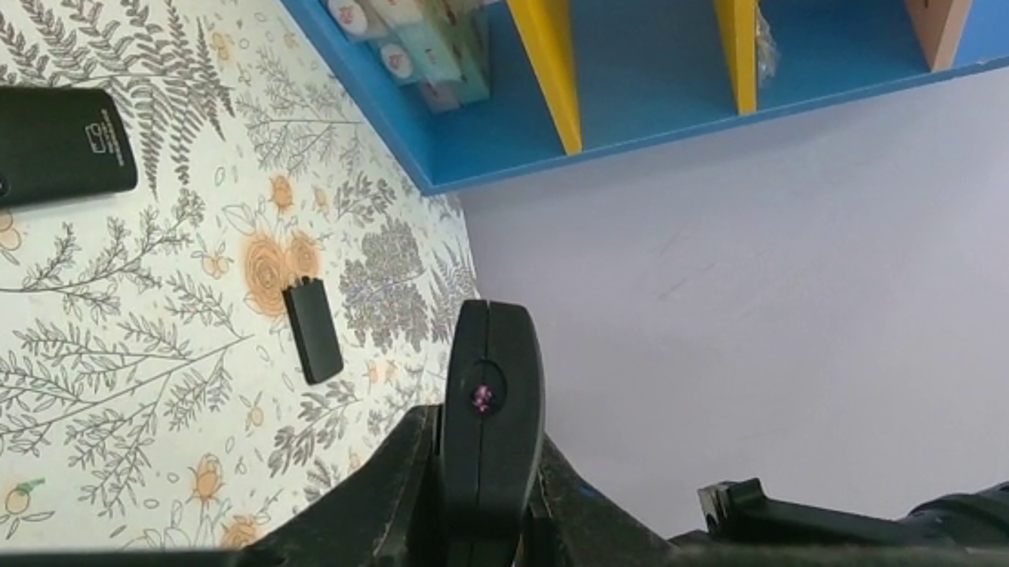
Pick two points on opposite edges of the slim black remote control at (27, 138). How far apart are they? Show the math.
Actual span ≈ 4.0 cm
Edges: (27, 88), (27, 204)
Span in pixels = 204 − 88 = 116 px
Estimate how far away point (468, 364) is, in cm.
9.6
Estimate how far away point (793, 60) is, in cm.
53.0
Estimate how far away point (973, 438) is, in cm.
70.0
